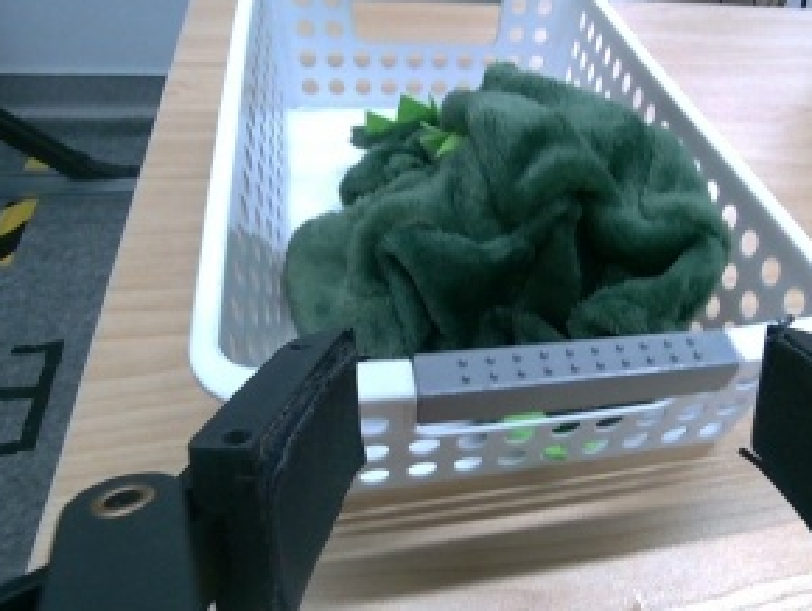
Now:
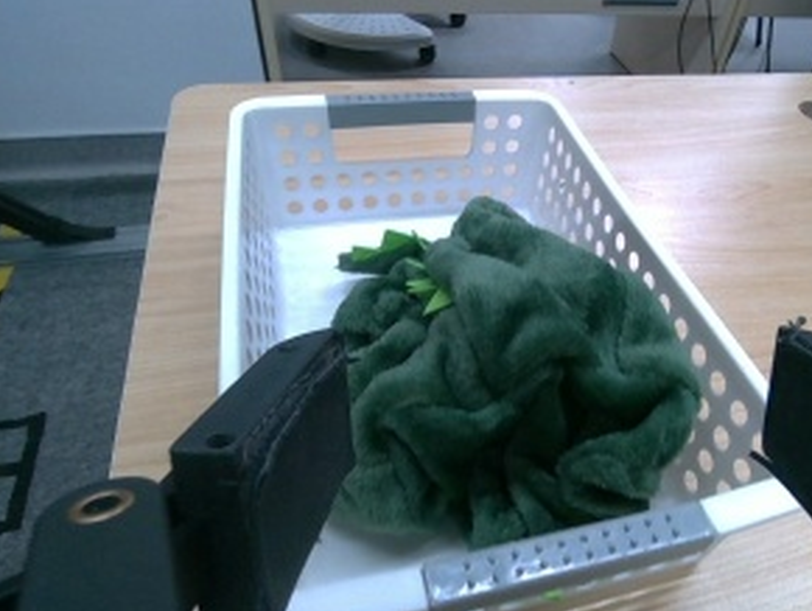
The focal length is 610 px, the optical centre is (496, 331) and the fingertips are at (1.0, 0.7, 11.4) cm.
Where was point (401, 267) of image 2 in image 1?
[416, 132]
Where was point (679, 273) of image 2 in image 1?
[714, 138]
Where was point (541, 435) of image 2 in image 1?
[554, 286]
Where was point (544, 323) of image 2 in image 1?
[563, 151]
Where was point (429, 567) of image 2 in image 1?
[420, 361]
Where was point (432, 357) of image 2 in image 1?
[440, 183]
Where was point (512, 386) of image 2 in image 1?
[525, 217]
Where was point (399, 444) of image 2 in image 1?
[399, 273]
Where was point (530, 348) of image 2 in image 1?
[546, 175]
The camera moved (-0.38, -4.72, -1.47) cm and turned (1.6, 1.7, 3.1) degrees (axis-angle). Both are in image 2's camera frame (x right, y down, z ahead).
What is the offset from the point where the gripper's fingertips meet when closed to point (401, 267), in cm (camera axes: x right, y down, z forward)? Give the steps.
Same point in image 1: (416, 132)
Lens distortion: small
With the camera's turn undone = (416, 132) rotated by (-1.6, -1.7, -3.1) degrees = (388, 155)
Shift in y = 155 - 267 = -112 px
Pixels from centre = 155 - 331 = -176 px
Depth = (focal length × move down - pixels from centre × move ahead) / shift = (610 × (-4.72) - (-176) × (-1.47)) / (-112) = (-2879.2 - 258.72) / (-112) = -3137.92 / (-112) = 28.0 cm
Right of the camera = (x - centre x) × depth / focal length = (401 - 496) × 28.0 / 610 = -4.4 cm
Down from the camera = (y - centre y) × depth / focal length = (267 - 331) × 28.0 / 610 = -2.9 cm
From the fingertips = (right, down, depth) - fingertips = (-4.4, -2.9, 28.0) - (1.0, 0.7, 11.4) = (-5.4, -3.6, 16.6) cm
Would closing now pinch that exact spot? no
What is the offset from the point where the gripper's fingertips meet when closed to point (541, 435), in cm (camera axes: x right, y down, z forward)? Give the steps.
Same point in image 1: (554, 286)
Lens distortion: small
With the camera's turn undone = (554, 286) rotated by (-1.6, -1.7, -3.1) degrees = (534, 301)
Shift in y = 301 - 435 = -134 px
Pixels from centre = 301 - 331 = -30 px
Depth = (focal length × move down - pixels from centre × move ahead) / shift = (610 × (-4.72) - (-30) × (-1.47)) / (-134) = (-2879.2 - 44.1) / (-134) = -2923.3 / (-134) = 21.8 cm
Right of the camera = (x - centre x) × depth / focal length = (541 - 496) × 21.8 / 610 = 1.6 cm
Down from the camera = (y - centre y) × depth / focal length = (435 - 331) × 21.8 / 610 = 3.7 cm
From the fingertips = (right, down, depth) - fingertips = (1.6, 3.7, 21.8) - (1.0, 0.7, 11.4) = (0.6, 3.0, 10.4) cm
Would closing now pinch that exact spot? no
